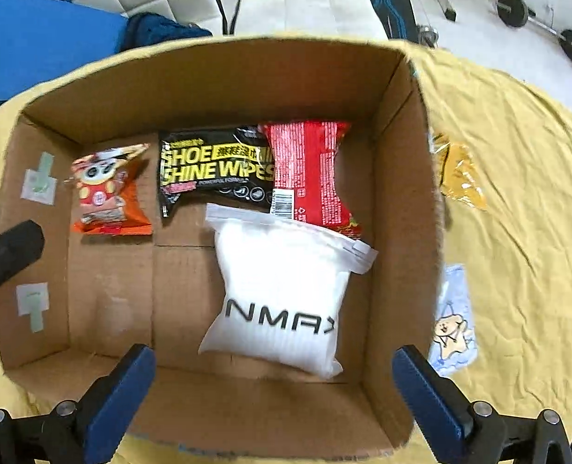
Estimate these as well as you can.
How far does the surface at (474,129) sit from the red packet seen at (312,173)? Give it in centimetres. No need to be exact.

21 cm.

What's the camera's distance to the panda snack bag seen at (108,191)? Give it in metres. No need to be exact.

0.20 m.

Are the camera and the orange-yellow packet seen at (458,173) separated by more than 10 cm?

Yes.

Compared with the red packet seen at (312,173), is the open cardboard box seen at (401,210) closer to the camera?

Yes.

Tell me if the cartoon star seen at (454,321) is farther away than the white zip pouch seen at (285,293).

Yes.

